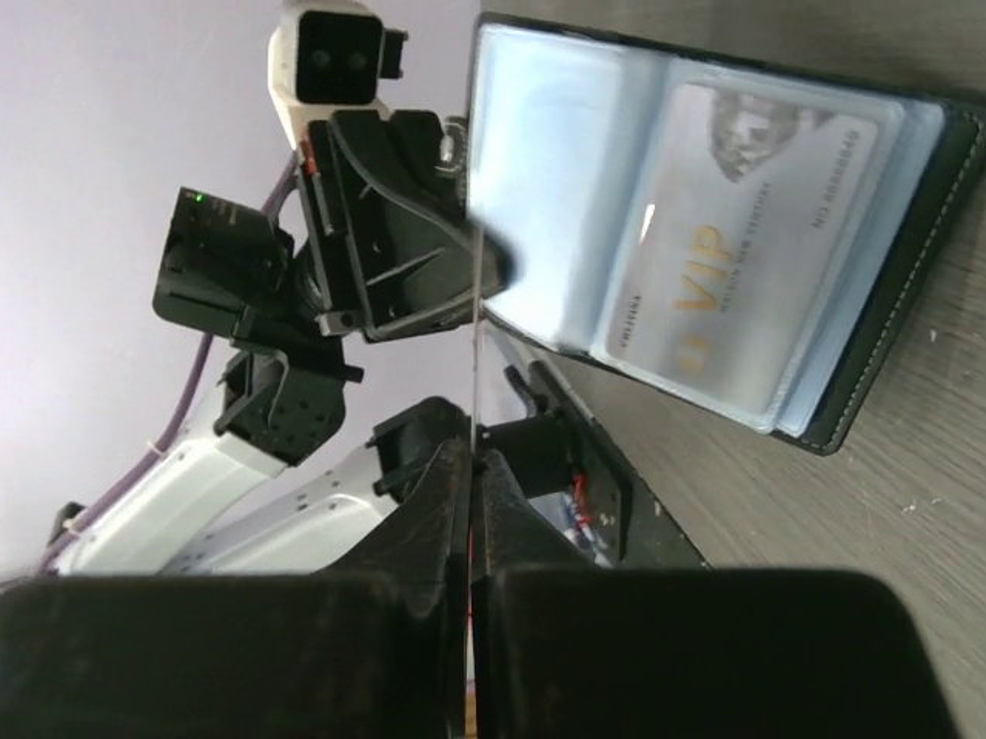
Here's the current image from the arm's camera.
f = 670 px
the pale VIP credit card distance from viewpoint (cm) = 17
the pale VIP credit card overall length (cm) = 9
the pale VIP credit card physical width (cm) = 5
